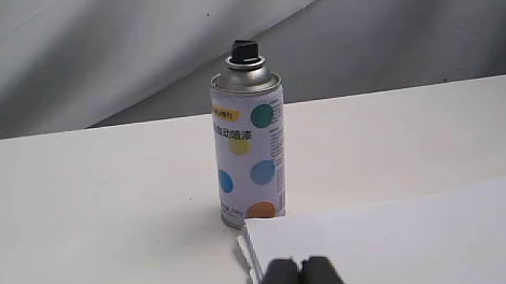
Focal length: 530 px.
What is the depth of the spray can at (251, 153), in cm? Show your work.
Actual span ≈ 15.0 cm
Opposite edges: (241, 40), (257, 216)
Span in the image = √((257 - 241)² + (216 - 40)²) = 177 px
Distance = focal length · actual span / span in the image = 530 · 15.0 / 177 = 44.9 cm
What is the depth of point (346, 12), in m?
1.015
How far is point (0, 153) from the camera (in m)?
0.618
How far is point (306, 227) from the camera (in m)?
0.467
